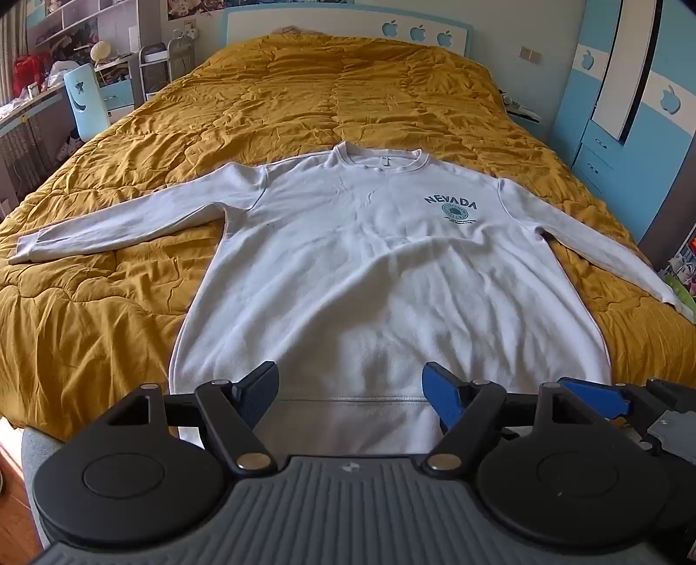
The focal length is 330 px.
What is the distance between the camera and the white headboard seen at column 348, row 21? Tell me briefly.
Roughly 56.9 inches.
Given the white long-sleeved sweatshirt seen at column 370, row 270 and the point at column 179, row 62, return the one closer to the camera. Answer in a sentence.
The white long-sleeved sweatshirt seen at column 370, row 270 is in front.
is the mustard-yellow quilt seen at column 108, row 313 nearer to camera compared to the point at column 139, row 527
(yes/no)
No
distance the white long-sleeved sweatshirt seen at column 370, row 270 and the white headboard seen at column 348, row 21
Answer in a sentence.
My estimate is 75.4 inches.
So is the point at column 281, row 259 further from the camera than 9 inches, would you say? (yes/no)
Yes
Need depth of the point at column 450, row 32 from the camera. Tell me briefly.
Roughly 57.4 inches from the viewpoint.
Say which is more distant from the camera: the point at column 490, row 318 or the point at column 573, row 512. Tell me briefly.
Looks like the point at column 490, row 318.
